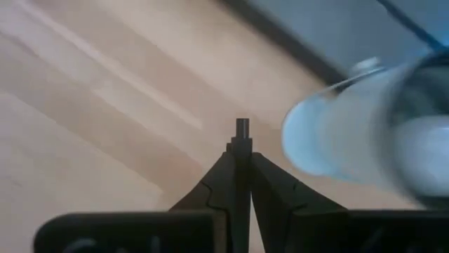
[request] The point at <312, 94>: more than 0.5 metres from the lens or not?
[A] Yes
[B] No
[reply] B
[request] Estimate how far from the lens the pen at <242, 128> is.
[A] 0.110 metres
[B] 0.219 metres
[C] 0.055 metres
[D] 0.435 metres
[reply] A
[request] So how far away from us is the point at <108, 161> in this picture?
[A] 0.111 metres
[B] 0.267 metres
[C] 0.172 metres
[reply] B
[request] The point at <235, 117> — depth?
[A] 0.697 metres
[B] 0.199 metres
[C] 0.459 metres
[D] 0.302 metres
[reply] D
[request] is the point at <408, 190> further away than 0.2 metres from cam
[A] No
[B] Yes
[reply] A
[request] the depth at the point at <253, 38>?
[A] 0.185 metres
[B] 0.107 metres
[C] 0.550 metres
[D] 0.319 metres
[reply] D
